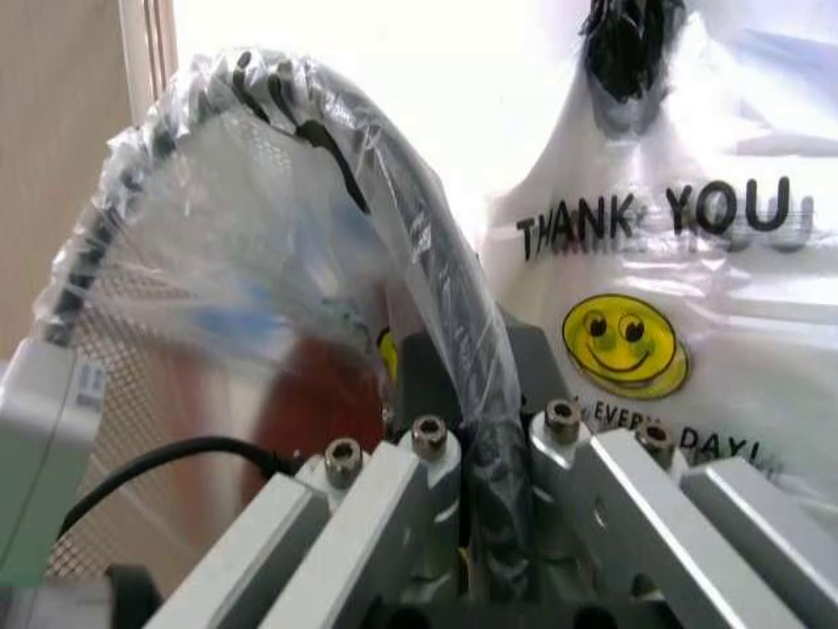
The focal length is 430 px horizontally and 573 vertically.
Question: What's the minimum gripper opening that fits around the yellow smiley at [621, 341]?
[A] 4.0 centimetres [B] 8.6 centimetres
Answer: B

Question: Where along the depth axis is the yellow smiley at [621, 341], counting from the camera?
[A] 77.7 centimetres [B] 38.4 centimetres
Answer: B

